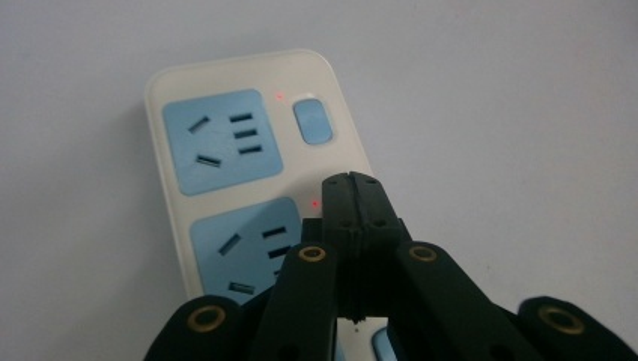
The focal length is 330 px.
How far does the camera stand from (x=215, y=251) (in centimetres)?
10.0

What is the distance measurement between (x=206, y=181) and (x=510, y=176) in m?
0.149

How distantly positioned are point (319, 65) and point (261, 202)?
0.197 feet

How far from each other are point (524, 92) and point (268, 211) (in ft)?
0.547

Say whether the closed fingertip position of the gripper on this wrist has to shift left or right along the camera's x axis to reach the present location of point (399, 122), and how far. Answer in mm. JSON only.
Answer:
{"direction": "right", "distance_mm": 31}

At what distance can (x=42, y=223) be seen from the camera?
0.119 metres

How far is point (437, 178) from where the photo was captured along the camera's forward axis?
0.522 feet

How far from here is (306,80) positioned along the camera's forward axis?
0.126 meters

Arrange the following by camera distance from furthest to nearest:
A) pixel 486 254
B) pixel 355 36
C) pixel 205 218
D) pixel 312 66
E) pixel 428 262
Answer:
pixel 355 36 > pixel 486 254 > pixel 312 66 > pixel 205 218 > pixel 428 262

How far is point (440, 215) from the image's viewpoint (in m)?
0.154

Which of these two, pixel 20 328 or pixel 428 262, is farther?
pixel 20 328

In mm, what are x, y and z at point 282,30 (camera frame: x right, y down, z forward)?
(-19, -76, 165)

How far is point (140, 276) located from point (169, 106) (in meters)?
0.064

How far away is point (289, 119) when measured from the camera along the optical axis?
0.119m

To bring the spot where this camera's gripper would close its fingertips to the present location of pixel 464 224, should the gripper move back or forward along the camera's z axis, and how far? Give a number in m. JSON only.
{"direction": "forward", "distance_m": 0.041}

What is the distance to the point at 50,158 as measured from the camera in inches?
4.96

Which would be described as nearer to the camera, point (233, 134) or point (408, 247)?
point (408, 247)

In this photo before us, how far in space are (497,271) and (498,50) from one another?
5.04 inches

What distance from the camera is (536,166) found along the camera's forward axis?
0.567 feet

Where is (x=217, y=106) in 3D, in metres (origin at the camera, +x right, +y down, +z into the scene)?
(-0.036, -0.026, 0.114)

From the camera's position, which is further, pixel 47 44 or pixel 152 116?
pixel 47 44

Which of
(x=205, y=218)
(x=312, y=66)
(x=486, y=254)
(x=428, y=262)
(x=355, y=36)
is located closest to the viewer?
(x=428, y=262)

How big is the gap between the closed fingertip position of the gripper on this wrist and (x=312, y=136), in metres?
0.027

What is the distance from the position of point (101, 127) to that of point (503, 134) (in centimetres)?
19.3

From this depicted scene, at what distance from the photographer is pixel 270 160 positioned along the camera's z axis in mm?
113

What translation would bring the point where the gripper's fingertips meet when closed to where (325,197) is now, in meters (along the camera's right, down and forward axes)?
(-0.008, -0.003, -0.025)

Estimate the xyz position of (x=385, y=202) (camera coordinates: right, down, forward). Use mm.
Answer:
(18, 6, 87)
